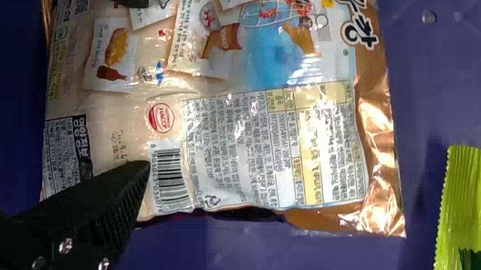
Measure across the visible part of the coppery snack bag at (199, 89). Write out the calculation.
Actual size ≈ 15.5 cm
Edge pixels: (48, 107), (385, 68)
Size in the image = √((385 − 48)² + (107 − 68)²) = 339 px
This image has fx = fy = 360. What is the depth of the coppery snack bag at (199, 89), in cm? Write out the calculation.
Distance = focal length × actual size ÷ size in the image = 360 × 15.5 ÷ 339 = 16.5 cm
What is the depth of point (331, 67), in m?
0.149
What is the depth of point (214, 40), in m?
0.158
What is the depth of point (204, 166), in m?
0.151
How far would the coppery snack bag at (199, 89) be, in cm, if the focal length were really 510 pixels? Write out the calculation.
Distance = focal length × actual size ÷ size in the image = 510 × 15.5 ÷ 339 = 23.3 cm
